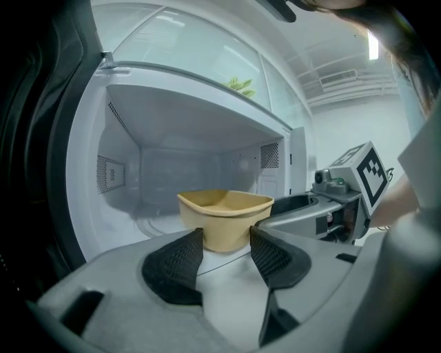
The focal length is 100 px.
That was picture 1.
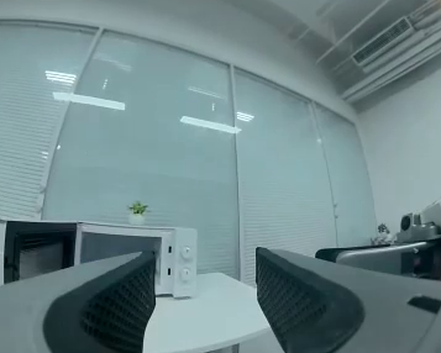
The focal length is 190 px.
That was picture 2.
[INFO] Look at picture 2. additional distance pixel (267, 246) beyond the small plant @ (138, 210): 0.547 m.
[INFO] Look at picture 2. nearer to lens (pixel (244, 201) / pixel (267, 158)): Pixel (244, 201).
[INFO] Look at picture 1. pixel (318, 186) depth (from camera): 0.132 m.
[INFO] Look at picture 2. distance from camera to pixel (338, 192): 1.736 m.
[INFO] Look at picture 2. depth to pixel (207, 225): 1.036 m.
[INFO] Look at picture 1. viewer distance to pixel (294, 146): 0.202 m.
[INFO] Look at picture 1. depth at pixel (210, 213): 0.101 m.
